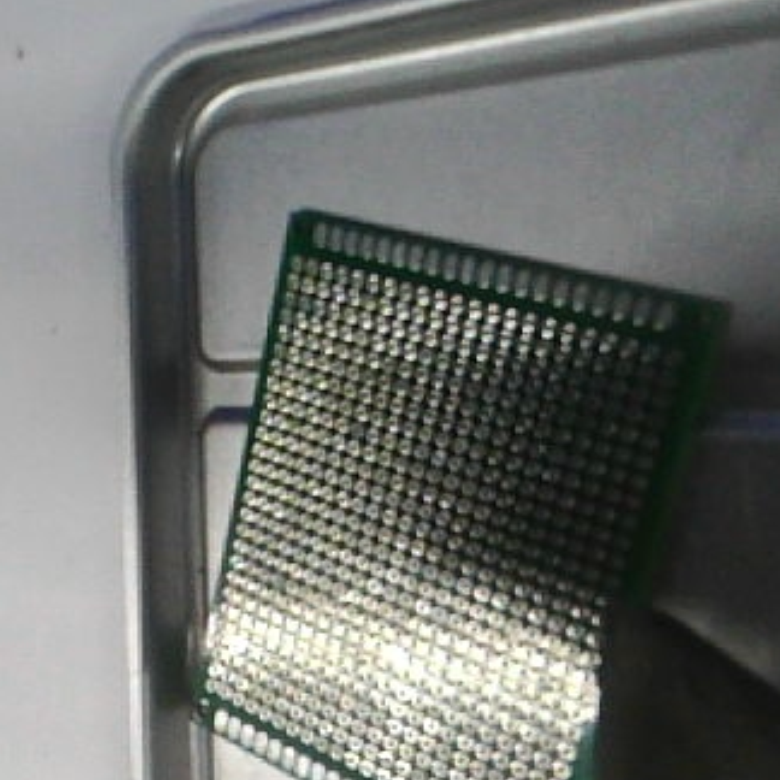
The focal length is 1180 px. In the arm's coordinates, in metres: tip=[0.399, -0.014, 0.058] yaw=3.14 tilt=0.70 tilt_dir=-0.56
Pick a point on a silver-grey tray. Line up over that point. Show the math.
Silver-grey tray: at (740, 104)
Where the gripper would land: (461, 628)
Gap right in the image ≈ 0.035 m
Gap up in the image ≈ 0.062 m
Image right, in the arm's axes = (cos(yaw), sin(yaw)) = (cos(3.14), sin(3.14)) = (-1.000, 0.002)
Image up, in the arm's axes = (-sin(yaw), cos(yaw)) = (-0.002, -1.000)
Move = gap right · image right + gap up · image up = 0.035 · (-1.000, 0.002) + 0.062 · (-0.002, -1.000) = (-0.035, -0.062) m
Goal = tip + move = (0.399, -0.014) + (-0.035, -0.062) = (0.364, -0.076) m
Length of the move = √((-0.035)² + (-0.062)²) = 0.071 m
Lined up before the move (within 0.02 m)? 0.071 ≥ 0.02, so no
